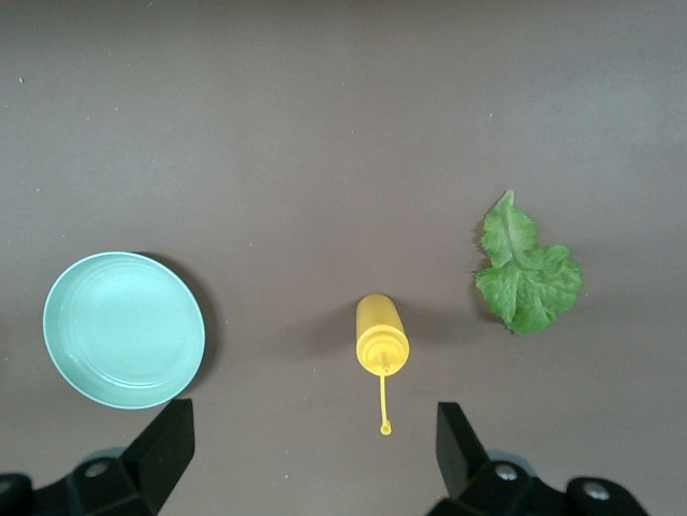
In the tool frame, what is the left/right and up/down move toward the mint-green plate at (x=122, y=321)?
Left by 0.267 m, then down by 0.059 m
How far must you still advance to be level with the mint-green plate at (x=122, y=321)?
Approx. 0.354 m
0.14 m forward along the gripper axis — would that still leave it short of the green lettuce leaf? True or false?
True
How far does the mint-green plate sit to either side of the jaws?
Left by 0.267 m
